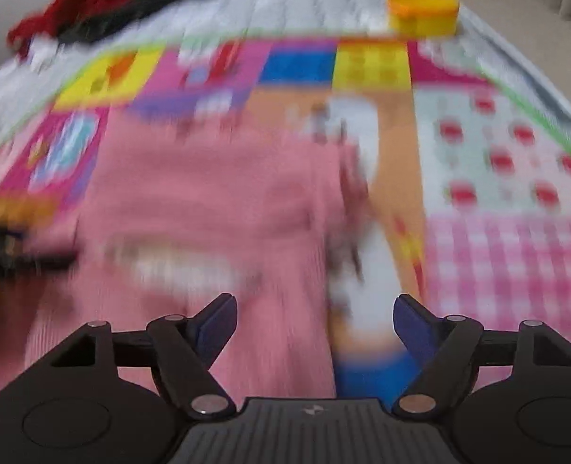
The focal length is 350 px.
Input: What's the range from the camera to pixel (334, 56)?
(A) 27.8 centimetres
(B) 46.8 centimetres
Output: B
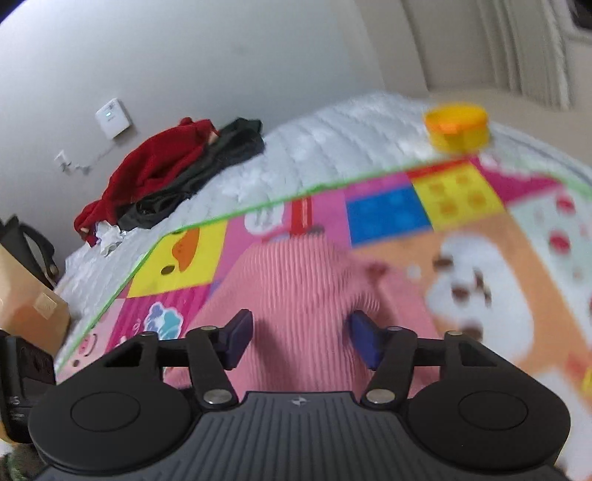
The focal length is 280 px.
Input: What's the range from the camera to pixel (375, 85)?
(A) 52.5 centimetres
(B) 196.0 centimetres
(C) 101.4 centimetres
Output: C
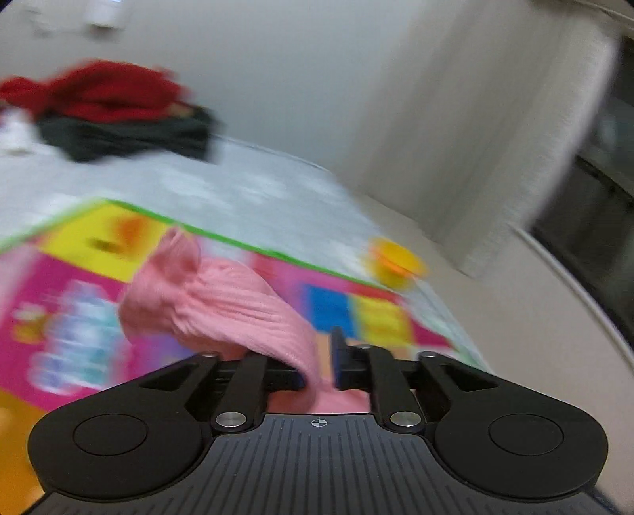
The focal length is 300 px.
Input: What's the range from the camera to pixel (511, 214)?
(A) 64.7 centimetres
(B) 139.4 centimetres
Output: B
